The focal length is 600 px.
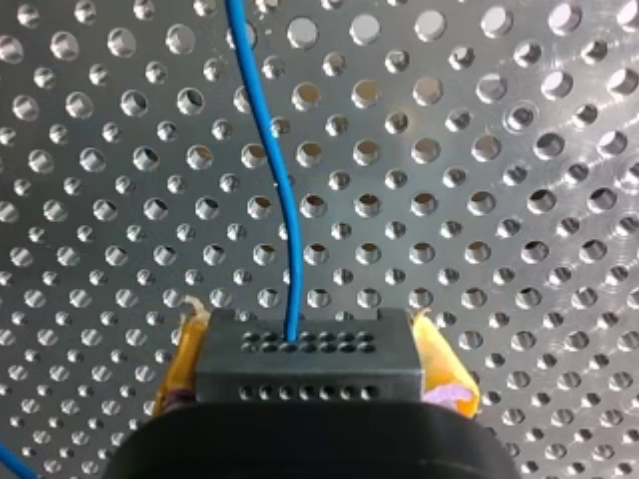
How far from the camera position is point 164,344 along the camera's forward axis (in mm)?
258

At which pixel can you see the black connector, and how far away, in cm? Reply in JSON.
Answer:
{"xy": [306, 378], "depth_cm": 10.5}

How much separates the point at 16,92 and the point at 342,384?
0.171m

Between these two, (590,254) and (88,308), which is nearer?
(590,254)

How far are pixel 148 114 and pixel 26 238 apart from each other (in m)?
0.076

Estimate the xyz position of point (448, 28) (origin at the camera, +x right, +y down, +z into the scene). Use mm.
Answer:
(40, -66, 192)

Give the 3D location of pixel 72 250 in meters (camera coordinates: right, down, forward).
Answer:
(-0.100, 0.004, 0.241)

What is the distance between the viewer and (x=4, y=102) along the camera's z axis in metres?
0.212

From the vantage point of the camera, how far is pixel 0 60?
205 mm

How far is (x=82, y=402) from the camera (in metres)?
0.276

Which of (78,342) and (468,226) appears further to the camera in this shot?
(78,342)

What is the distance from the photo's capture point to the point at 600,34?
0.623ft

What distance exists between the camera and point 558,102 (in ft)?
0.656

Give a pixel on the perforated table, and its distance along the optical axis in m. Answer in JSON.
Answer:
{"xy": [520, 200], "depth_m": 0.216}

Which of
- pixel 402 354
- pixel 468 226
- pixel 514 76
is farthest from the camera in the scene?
pixel 468 226

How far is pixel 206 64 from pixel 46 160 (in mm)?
74

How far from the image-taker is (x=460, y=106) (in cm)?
20.2

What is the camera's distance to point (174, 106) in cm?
20.9

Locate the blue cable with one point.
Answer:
(272, 150)

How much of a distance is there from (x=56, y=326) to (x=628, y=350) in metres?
0.236
